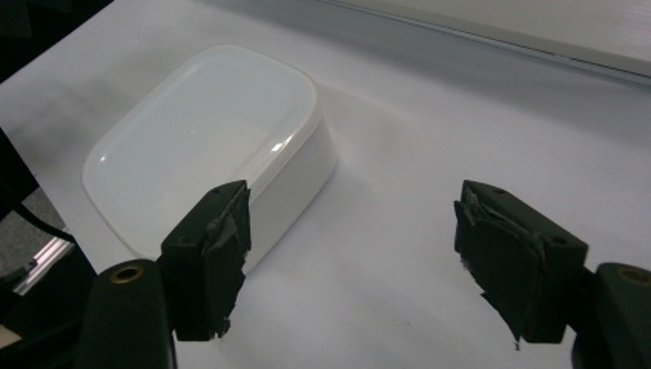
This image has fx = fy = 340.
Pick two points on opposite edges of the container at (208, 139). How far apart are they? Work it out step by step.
Real size ≈ 12.0 cm
Opposite edges: (147, 96), (280, 239)
Size in pixels = √((280 - 147)² + (239 - 96)²) = 195 px
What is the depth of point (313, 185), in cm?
21.1
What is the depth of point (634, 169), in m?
0.174
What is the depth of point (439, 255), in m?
0.179
